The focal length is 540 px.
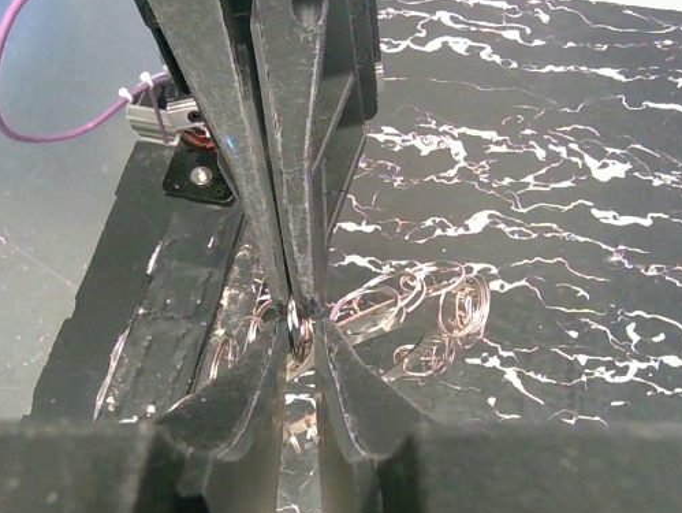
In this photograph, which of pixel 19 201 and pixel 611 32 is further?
pixel 611 32

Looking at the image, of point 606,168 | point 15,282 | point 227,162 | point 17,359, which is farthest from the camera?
point 606,168

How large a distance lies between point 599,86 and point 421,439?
61.7 cm

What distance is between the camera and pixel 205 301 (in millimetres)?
447

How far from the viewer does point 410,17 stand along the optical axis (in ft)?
1.985

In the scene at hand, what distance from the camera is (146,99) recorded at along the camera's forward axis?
0.538m

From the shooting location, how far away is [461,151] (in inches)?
20.55

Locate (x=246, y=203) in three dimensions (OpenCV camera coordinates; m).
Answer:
(-0.025, -0.014, 0.142)

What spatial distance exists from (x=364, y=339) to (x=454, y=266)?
10.3 centimetres

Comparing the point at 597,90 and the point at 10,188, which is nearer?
the point at 10,188

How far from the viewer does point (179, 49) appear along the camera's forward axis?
0.443ft

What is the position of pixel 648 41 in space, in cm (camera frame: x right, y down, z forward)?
(33.0, -23.1, 59.6)

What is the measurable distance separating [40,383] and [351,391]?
1.323ft

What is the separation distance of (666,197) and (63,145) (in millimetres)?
574

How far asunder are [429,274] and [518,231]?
0.092 m

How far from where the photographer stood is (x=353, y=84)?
0.175m

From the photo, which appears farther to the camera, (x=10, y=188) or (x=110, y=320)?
(x=10, y=188)

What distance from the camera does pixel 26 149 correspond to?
50.9 centimetres

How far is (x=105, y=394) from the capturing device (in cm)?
40.6

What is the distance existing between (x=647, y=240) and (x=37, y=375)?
1.729ft

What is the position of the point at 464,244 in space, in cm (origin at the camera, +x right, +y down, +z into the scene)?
(10.7, -1.1, 47.6)

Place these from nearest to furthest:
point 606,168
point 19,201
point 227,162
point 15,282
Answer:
point 227,162
point 15,282
point 19,201
point 606,168

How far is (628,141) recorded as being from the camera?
534 mm
